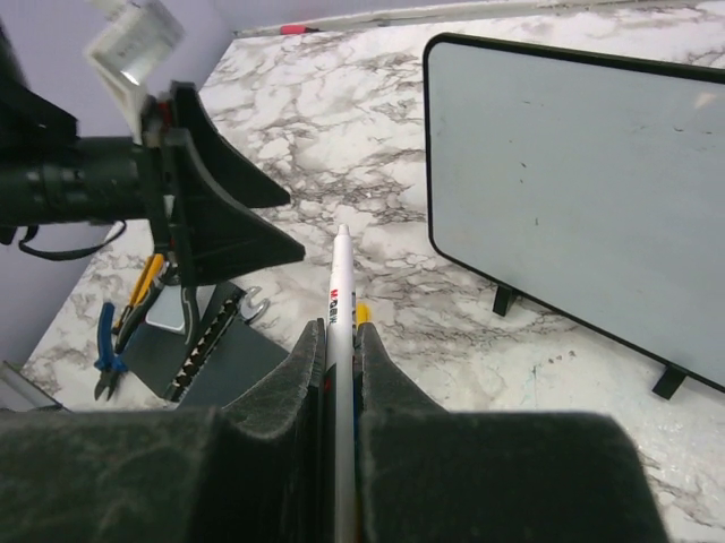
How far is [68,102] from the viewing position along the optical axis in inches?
27.26

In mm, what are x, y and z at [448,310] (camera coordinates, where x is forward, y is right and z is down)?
(446, 82, 36)

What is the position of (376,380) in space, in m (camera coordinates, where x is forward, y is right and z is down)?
(0.095, 0.002, 0.023)

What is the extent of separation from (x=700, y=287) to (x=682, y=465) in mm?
138

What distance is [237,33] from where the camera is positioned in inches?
35.53

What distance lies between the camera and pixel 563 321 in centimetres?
39.8

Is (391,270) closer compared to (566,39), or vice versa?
(391,270)

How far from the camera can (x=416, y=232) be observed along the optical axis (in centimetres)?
50.1

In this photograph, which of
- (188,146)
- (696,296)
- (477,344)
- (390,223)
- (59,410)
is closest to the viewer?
(188,146)

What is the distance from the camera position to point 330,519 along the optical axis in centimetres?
9.1

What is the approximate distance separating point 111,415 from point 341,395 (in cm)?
8.5

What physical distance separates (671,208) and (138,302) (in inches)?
21.74

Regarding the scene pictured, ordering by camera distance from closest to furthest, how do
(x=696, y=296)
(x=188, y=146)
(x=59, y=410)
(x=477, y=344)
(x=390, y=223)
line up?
1. (x=188, y=146)
2. (x=696, y=296)
3. (x=477, y=344)
4. (x=390, y=223)
5. (x=59, y=410)

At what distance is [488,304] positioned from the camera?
432mm

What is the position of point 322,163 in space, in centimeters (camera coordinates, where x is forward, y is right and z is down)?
(61.2, -6.0, -15.4)

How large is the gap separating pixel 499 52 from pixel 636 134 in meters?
0.10

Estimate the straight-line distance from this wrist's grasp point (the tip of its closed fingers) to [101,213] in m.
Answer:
0.22

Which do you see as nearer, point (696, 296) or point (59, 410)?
point (696, 296)

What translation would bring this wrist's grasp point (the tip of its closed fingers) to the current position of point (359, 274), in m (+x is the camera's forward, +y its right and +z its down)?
(0.358, -0.001, -0.020)

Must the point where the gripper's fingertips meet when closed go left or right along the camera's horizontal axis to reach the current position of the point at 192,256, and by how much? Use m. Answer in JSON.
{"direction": "left", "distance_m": 0.104}

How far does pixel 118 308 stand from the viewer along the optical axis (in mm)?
649

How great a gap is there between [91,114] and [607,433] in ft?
2.88

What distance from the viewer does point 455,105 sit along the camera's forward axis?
33.5 centimetres

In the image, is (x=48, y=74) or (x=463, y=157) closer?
(x=463, y=157)

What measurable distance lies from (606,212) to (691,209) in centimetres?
4.9

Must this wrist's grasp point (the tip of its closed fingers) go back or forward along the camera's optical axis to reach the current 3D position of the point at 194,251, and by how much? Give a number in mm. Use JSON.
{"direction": "forward", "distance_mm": 134}

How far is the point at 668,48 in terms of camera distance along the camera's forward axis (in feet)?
1.56
